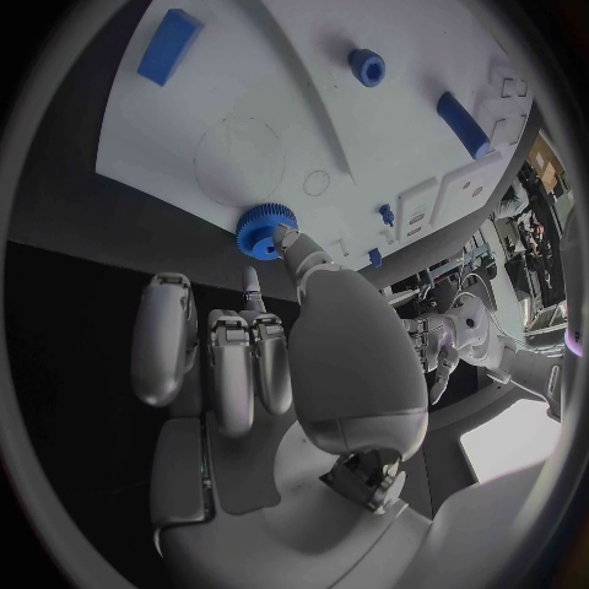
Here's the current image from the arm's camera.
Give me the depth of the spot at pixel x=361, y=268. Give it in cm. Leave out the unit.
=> 33.0
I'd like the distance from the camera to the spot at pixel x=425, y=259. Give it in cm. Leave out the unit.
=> 41.7
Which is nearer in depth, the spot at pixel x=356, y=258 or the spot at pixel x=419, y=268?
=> spot at pixel x=356, y=258
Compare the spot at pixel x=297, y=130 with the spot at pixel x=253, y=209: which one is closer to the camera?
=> spot at pixel x=297, y=130
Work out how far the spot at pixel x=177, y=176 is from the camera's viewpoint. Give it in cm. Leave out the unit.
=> 8.3
